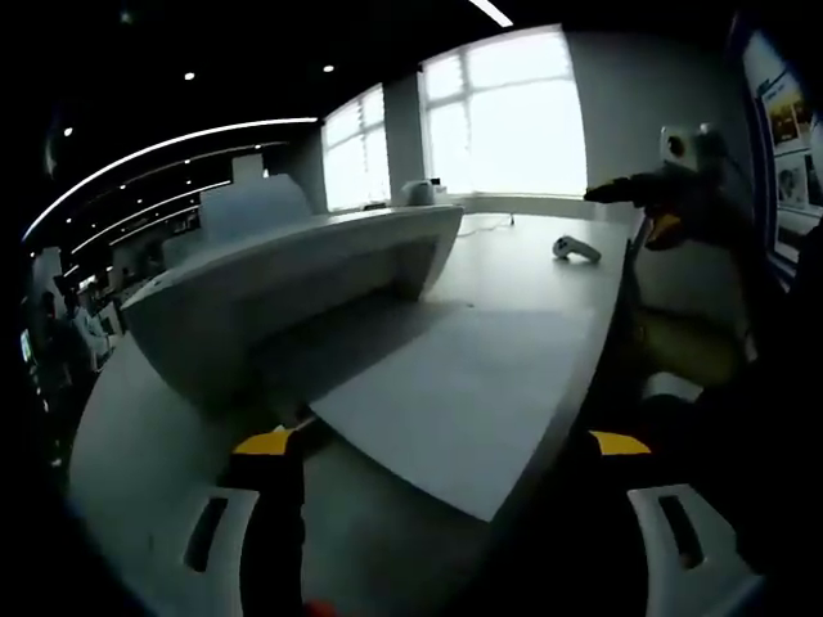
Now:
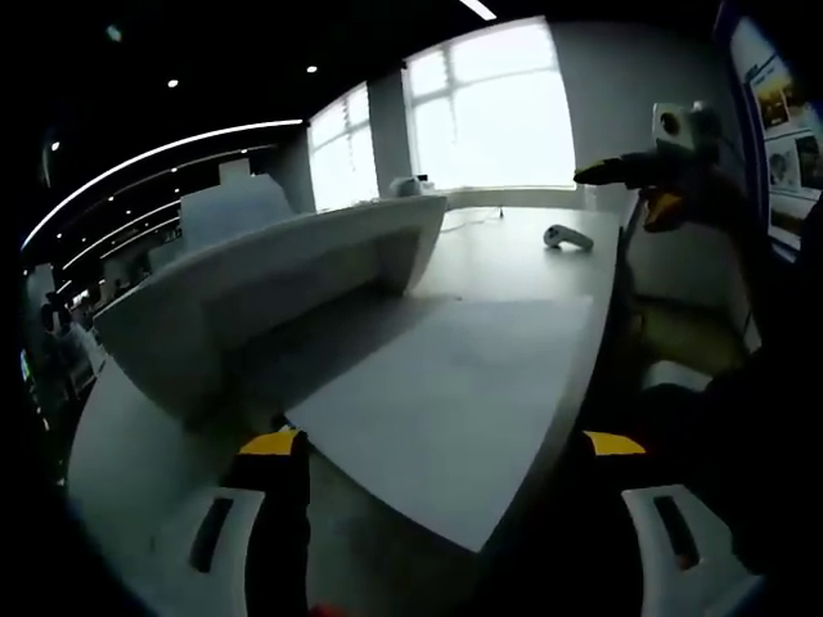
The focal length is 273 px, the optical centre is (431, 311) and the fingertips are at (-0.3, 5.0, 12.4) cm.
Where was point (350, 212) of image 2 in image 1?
[374, 222]
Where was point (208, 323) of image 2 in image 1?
[233, 320]
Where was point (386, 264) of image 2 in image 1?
[404, 270]
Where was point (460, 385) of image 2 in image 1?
[470, 385]
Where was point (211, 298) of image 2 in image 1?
[236, 297]
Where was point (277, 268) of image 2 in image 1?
[305, 271]
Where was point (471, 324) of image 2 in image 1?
[481, 331]
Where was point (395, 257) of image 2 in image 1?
[413, 264]
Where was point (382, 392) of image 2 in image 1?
[400, 390]
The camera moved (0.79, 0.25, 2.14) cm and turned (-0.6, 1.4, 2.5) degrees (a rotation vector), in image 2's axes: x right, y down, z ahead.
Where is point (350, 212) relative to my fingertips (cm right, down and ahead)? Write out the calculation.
In image 1: (374, 222)
Lens distortion: too large to triangulate
Depth: about 22.5 cm
Right of the camera: about -7.3 cm
Down from the camera: about -8.8 cm
From the fingertips = (right, down, depth) - fingertips = (-7.3, -8.8, 22.5) - (-0.3, 5.0, 12.4) = (-7.0, -13.8, 10.1) cm
Between the fingers? no
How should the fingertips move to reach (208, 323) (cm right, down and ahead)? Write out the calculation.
In image 1: (233, 320)
Lens distortion: too large to triangulate
Depth: about 15.5 cm
Right of the camera: about -16.9 cm
Down from the camera: about 0.9 cm
From the fingertips = (right, down, depth) - fingertips = (-16.9, 0.9, 15.5) - (-0.3, 5.0, 12.4) = (-16.6, -4.1, 3.1) cm
Between the fingers? no
